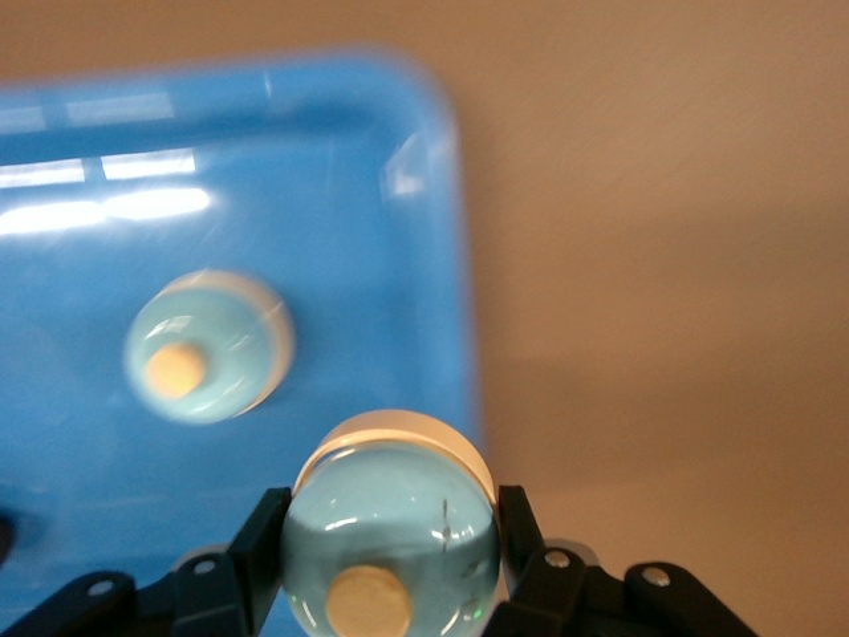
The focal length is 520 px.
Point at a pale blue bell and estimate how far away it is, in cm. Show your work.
Location: (391, 531)
Opposite edges: (284, 523), (498, 523)
Apparent size = 498 - 284 = 214 px
Physical size ≈ 5.5 cm
Distance = focal length · physical size / apparent size = 520 · 5.5 / 214 = 13.4 cm
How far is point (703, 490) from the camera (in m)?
0.250
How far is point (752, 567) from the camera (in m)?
0.258
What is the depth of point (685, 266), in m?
0.229
